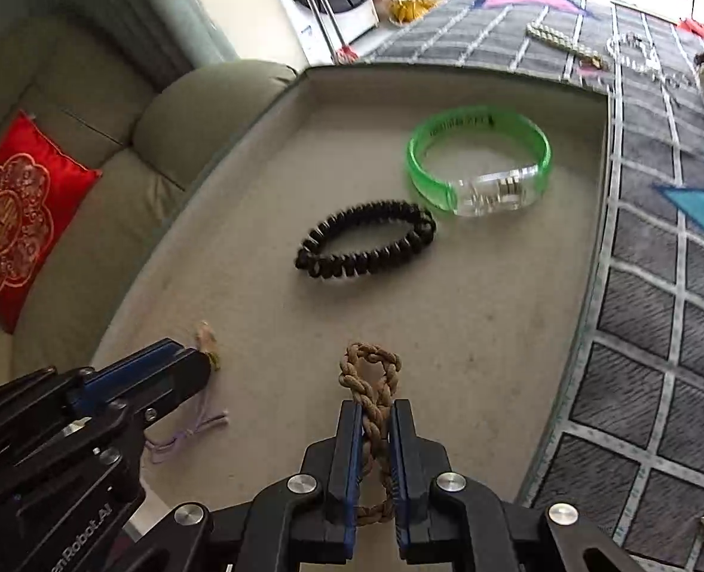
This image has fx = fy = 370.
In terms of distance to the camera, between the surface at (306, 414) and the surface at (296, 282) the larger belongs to the surface at (296, 282).
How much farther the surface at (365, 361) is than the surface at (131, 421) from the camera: 4cm.
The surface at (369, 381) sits 14cm from the camera.
